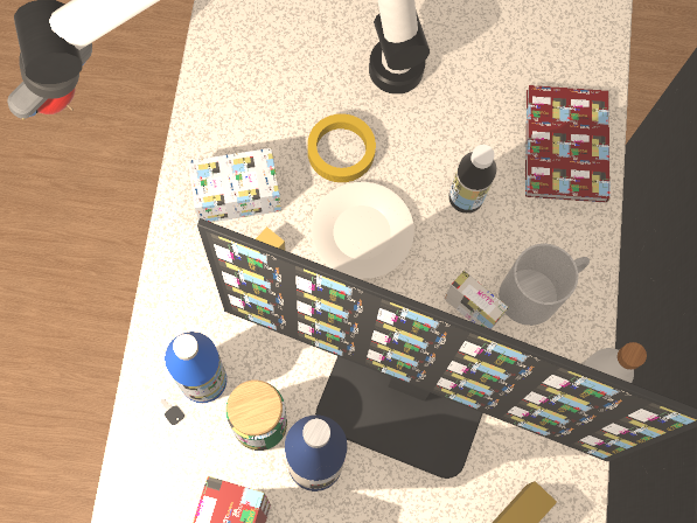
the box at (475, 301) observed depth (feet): 4.4
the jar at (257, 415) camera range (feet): 4.0
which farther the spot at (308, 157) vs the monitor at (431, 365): spot at (308, 157)
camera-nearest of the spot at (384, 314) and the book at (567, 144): spot at (384, 314)
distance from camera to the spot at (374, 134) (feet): 4.9
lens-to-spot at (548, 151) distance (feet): 4.9
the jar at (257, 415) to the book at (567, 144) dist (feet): 2.1
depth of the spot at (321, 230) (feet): 4.7
